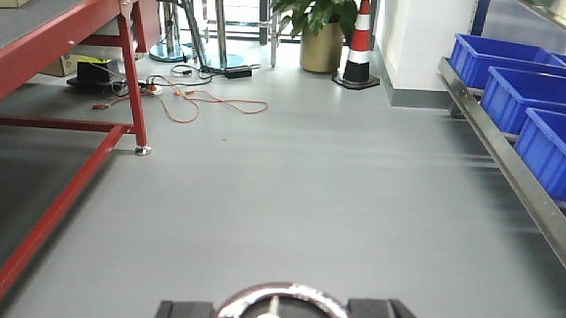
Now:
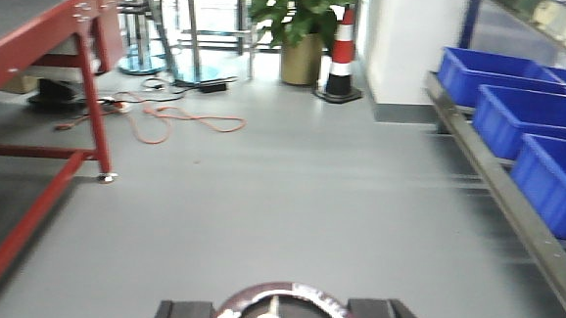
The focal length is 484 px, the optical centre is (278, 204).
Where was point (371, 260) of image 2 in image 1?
[384, 226]
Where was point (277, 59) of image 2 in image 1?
[298, 48]
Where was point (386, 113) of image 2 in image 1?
[402, 98]
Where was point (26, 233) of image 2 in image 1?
[75, 193]
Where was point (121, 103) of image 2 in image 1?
[154, 86]
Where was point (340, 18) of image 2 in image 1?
[359, 7]
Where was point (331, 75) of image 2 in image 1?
[349, 62]
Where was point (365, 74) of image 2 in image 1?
[382, 62]
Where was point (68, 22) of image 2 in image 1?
[113, 5]
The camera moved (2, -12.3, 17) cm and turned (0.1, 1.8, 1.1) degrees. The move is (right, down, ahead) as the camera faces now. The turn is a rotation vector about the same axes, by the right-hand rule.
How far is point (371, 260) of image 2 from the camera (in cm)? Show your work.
Match in image 1: (384, 226)
Lens distortion: small
With the camera's turn undone = (384, 226) rotated by (-0.1, -1.8, -1.1) degrees = (369, 225)
Parallax in y = 225 - 260 = -35 px
Pixels from centre = 225 - 204 = 21 px
Depth = (focal length * move down - pixels from centre * move ahead) / parallax = (484 * (-12.3) - 21 * 17) / (-35) = (-5953.2 - 357) / (-35) = -6310.2 / (-35) = 180.3 cm
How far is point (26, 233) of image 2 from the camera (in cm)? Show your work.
Match in image 1: (75, 193)
Lens distortion: small
With the camera's turn undone = (75, 193) rotated by (-0.1, -1.8, -1.1) degrees = (57, 198)
Parallax in y = 198 - 233 = -35 px
Pixels from centre = 198 - 204 = -6 px
Depth = (focal length * move down - pixels from centre * move ahead) / parallax = (484 * (-12.3) - (-6) * 17) / (-35) = (-5953.2 - (-102)) / (-35) = -5851.2 / (-35) = 167.2 cm
